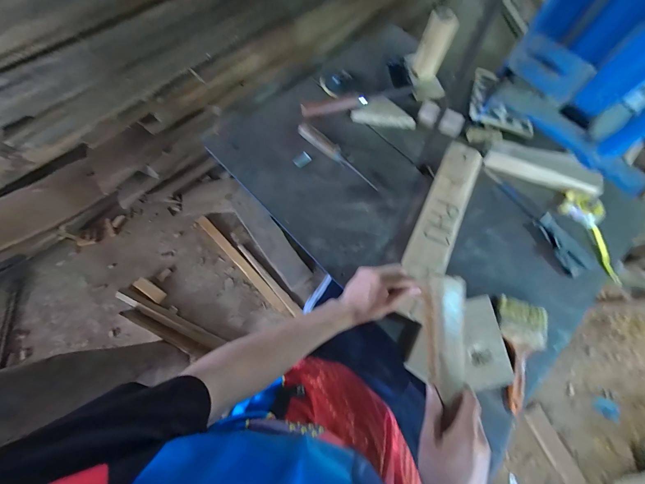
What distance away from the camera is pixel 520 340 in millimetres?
501

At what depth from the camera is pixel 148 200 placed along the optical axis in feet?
4.201

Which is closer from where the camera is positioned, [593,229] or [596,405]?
[593,229]

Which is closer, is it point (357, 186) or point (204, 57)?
point (357, 186)

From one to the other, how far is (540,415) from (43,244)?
2216mm

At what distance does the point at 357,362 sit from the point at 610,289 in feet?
4.708

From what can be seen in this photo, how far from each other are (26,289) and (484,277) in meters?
1.639

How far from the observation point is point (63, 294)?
1.191 meters

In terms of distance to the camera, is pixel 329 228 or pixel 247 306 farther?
pixel 247 306

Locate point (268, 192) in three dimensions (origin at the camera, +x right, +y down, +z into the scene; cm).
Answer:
(-11.5, -10.6, 59.1)

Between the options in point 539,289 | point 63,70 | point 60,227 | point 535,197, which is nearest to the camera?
point 539,289

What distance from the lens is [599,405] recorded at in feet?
3.913

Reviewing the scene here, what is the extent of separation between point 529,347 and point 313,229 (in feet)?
1.469

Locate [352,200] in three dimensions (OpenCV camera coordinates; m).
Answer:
(0.063, -0.087, 0.583)

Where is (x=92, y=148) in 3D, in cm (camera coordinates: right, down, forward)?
(-93.6, -38.2, 112.6)

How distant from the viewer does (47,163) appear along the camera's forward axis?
122.6 cm

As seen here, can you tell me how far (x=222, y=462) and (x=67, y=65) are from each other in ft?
4.772

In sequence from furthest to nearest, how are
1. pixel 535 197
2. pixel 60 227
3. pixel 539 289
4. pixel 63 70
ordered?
pixel 60 227, pixel 63 70, pixel 535 197, pixel 539 289

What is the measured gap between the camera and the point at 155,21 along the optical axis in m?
1.082

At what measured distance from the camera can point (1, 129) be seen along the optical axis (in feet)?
3.546

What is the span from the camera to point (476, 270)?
545 millimetres

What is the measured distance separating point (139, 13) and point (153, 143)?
0.470 metres

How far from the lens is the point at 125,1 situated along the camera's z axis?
102.9 centimetres
